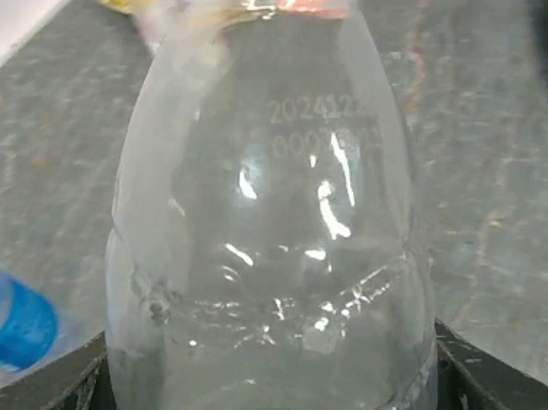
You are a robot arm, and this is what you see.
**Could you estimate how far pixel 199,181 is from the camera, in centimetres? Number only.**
8.0

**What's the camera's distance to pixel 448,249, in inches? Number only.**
18.4

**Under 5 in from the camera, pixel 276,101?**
Yes.

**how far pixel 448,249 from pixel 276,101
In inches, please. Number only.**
16.5

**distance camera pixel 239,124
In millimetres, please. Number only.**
79

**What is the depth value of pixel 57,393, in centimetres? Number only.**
8.5

